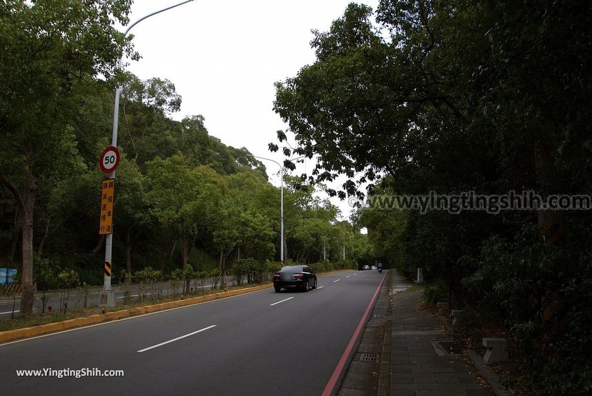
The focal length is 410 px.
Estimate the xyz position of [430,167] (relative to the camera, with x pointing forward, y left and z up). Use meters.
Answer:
(9.34, -3.04, 0.70)

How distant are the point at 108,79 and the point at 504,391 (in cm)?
1128

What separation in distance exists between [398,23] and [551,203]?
6138 millimetres

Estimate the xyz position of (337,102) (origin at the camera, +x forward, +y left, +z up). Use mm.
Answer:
(8898, -900, 2055)

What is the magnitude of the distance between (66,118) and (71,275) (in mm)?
5009

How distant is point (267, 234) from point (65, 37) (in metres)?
17.8

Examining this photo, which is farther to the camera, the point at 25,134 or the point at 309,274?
the point at 309,274

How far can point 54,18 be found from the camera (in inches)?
370

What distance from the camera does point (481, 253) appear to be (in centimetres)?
594

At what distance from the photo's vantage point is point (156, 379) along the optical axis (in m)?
5.84

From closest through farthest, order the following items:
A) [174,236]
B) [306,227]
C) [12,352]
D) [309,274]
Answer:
[12,352]
[309,274]
[174,236]
[306,227]

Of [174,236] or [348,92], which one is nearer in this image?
[348,92]

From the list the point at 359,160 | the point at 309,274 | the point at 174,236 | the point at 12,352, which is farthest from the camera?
the point at 174,236

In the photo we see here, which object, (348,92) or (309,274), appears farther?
(309,274)

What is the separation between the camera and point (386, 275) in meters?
47.3

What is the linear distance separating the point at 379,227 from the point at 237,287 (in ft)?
42.0

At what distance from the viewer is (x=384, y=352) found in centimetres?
799

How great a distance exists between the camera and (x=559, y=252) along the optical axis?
455 cm

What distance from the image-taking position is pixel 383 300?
62.2 feet

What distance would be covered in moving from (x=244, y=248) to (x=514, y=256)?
23.1 metres

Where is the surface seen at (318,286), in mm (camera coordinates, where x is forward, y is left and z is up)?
(26578, -1428, -5656)

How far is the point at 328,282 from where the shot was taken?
30578 millimetres

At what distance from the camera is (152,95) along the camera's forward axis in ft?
155
